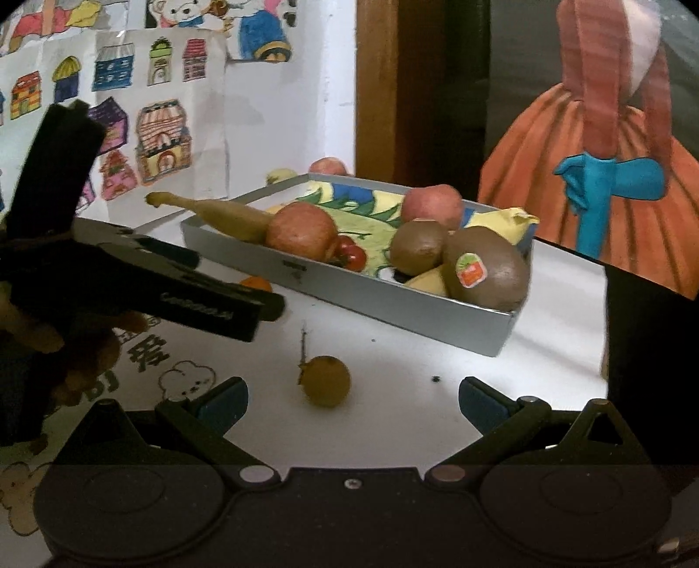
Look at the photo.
depth reading for the point at (173,270) (cm)	13.4
depth of the point at (245,527) (cm)	4.0
distance from camera to the point at (591,479) (cm)	4.4
the point at (427,25) distance from lens (cm)	43.8
closer to viewer the point at (114,97) vs the point at (450,143)	point at (114,97)
the point at (157,99) depth (cm)	29.1
distance from the point at (591,479) to the point at (173,270) (cm)	16.6
the point at (427,25) / the point at (245,527) distance (cm)	70.0
